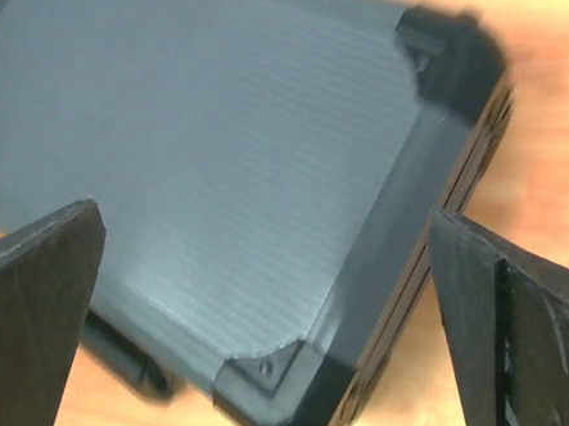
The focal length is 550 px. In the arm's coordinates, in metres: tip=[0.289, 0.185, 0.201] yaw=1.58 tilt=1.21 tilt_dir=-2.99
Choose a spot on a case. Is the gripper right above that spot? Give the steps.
Case: at (186, 84)
Where the gripper would land: (352, 252)
Error right in the image ≈ -0.085 m
Error up in the image ≈ 0.093 m
Image right, in the arm's axes = (cos(yaw), sin(yaw)) = (cos(1.58), sin(1.58)) = (-0.009, 1.000)
Image up, in the arm's axes = (-sin(yaw), cos(yaw)) = (-1.000, -0.009)
Move = error right * image right + error up * image up = -0.085 * (-0.009, 1.000) + 0.093 * (-1.000, -0.009) = (-0.092, -0.086) m
Target = tip + move = (0.289, 0.185) + (-0.092, -0.086) = (0.197, 0.099) m
Distance to move = sqrt((-0.092)^2 + (-0.086)^2) = 0.126 m
Lined up (within 0.02 m)? 0.126 >= 0.02, so no
